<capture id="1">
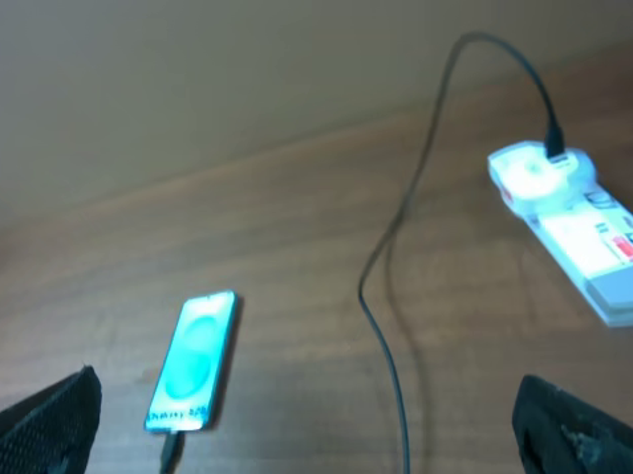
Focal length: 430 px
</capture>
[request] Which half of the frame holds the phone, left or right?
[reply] left
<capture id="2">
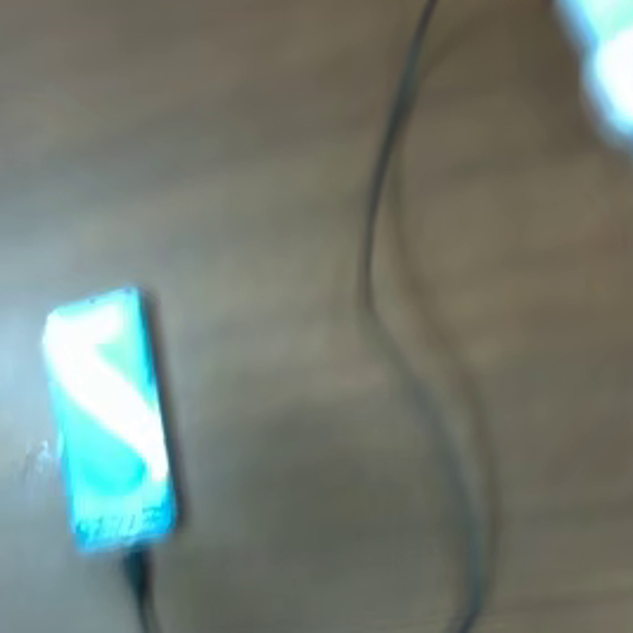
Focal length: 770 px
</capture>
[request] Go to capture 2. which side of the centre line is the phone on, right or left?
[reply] left
